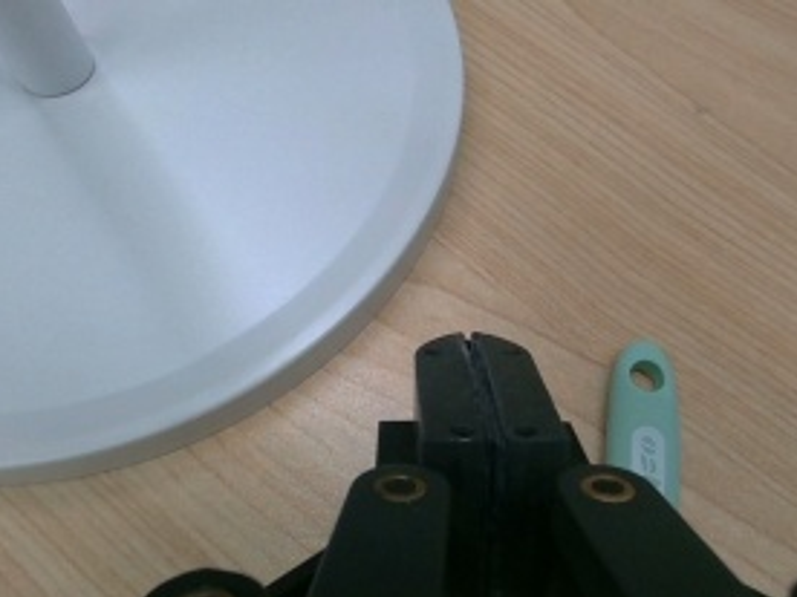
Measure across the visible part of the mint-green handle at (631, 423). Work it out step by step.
Actual size ≈ 1.5 cm
Edge pixels: (607, 423), (677, 423)
Size in pixels = 677 − 607 = 70 px
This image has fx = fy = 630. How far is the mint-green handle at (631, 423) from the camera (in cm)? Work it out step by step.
Depth = focal length × actual size ÷ size in pixels = 630 × 1.5 ÷ 70 = 13.5 cm
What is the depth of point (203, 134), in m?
0.155
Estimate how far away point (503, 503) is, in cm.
7.6
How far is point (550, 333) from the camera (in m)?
0.148
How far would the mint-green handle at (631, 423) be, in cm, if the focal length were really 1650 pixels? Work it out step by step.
Depth = focal length × actual size ÷ size in pixels = 1650 × 1.5 ÷ 70 = 35.4 cm
